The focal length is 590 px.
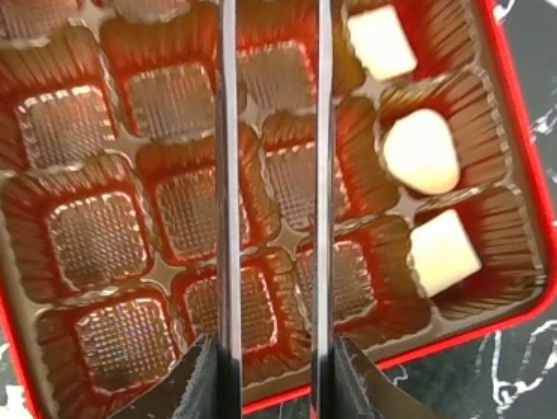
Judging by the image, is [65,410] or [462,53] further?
[462,53]

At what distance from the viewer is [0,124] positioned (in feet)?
0.681

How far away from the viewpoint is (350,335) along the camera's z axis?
0.717ft

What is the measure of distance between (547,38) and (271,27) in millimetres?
136

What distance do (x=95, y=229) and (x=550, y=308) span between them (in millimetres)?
202

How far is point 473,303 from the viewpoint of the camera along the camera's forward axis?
217 millimetres

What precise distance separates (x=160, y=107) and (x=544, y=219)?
150 mm

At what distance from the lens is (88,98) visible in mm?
235

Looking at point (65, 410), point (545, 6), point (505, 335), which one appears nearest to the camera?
point (65, 410)

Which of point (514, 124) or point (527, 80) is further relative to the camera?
point (527, 80)

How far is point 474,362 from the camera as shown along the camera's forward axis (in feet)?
0.834

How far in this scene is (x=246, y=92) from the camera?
22.7cm

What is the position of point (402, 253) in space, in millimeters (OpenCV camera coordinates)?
(45, 16, 214)

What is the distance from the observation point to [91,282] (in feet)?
0.746

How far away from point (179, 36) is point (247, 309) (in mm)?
106

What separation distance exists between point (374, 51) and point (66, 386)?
0.549 ft

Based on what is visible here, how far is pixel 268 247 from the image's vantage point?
0.201 metres

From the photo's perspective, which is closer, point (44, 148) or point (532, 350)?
point (44, 148)

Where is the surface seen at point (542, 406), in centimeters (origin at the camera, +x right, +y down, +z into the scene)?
(12.0, 8.9, 25.7)

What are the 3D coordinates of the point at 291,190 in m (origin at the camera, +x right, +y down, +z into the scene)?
(0.005, -0.007, 0.244)

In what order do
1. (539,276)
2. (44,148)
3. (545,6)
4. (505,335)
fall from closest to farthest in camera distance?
1. (539,276)
2. (44,148)
3. (505,335)
4. (545,6)

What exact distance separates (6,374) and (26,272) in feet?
0.204

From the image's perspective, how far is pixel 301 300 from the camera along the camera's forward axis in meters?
0.233
